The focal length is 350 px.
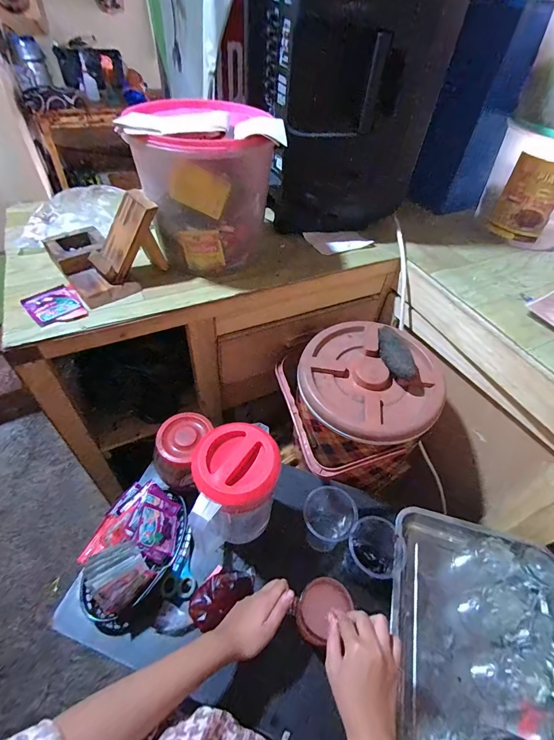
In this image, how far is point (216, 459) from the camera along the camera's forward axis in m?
0.509

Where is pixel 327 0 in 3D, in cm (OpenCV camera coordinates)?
(7.7, -56.4, 53.5)

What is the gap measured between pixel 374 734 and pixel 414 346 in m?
0.555

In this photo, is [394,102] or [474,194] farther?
[474,194]

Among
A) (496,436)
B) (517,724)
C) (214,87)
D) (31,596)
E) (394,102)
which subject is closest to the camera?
(517,724)

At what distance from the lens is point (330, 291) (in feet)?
2.496

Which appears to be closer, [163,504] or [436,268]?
[163,504]

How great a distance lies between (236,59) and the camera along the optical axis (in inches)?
38.46

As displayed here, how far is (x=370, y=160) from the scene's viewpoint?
0.697 m

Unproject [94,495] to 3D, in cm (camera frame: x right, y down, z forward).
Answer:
(-68.6, 47.0, 131.5)

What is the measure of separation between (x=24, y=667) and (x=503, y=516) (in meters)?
1.362

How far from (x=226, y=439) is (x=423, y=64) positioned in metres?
0.714

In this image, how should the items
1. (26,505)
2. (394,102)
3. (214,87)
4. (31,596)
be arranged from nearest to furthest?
(394,102) < (214,87) < (31,596) < (26,505)

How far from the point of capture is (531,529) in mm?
680

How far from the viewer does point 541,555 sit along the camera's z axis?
1.885 ft

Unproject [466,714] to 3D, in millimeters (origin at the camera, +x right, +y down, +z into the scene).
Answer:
(279, 507, 516)

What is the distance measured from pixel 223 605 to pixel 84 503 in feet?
3.265

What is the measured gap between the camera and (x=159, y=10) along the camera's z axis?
1.084m

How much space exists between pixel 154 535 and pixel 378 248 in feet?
2.407

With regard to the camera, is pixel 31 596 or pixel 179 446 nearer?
pixel 179 446

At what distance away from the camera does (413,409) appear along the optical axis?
24.48 inches

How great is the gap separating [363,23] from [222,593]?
0.932 meters

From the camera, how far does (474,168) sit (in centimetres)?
84.1
